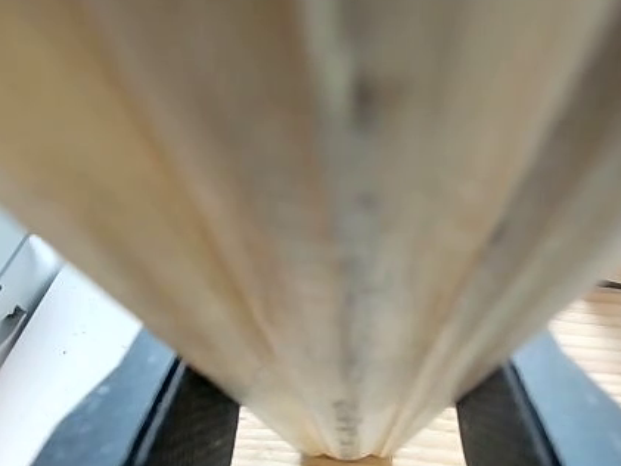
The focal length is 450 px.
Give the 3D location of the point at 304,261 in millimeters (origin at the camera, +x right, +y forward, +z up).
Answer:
(-1, 48, -3)

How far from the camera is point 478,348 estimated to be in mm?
61

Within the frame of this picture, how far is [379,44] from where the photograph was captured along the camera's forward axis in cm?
3.1

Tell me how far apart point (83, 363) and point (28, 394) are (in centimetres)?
2.2

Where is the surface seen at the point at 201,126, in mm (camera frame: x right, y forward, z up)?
(-8, 37, 8)

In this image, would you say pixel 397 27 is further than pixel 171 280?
No

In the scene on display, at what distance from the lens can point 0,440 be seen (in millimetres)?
185

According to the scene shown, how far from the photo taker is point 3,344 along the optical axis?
0.690ft

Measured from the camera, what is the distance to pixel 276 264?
1.91 inches

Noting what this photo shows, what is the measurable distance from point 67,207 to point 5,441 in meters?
0.189

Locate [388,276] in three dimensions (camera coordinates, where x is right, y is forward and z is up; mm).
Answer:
(9, 48, -5)

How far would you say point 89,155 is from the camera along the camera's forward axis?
4.1 cm

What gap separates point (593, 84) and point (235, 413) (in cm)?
7.9

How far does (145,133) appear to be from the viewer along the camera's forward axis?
0.126 ft

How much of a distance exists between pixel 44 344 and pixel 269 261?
0.674ft

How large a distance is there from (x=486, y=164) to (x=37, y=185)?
39 mm

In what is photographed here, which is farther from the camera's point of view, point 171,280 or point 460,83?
point 171,280

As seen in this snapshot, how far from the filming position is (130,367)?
69mm

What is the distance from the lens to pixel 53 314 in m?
0.223

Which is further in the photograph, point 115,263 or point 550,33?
point 115,263
